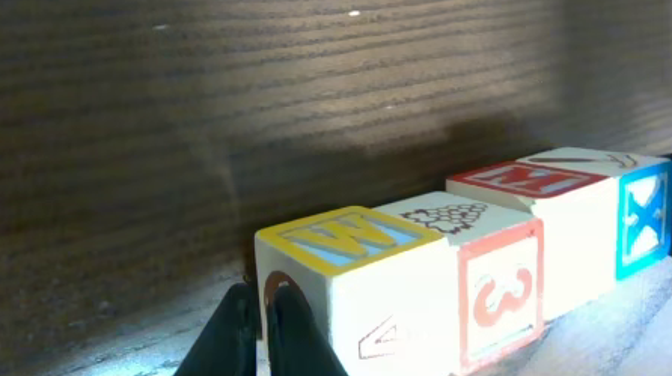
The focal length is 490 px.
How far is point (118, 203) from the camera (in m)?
0.100
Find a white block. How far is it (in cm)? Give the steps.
Position in the image: (493, 233)
Edge pixels: (448, 194), (521, 345)
Size in the image = sqrt((521 - 448)^2 + (345 - 194)^2) = 168 px
Actual size ≈ 3.8 cm
Depth = focal length * actual size / size in the image = 490 * 3.8 / 168 = 11.1 cm
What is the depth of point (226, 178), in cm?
11.1
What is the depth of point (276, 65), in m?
0.115
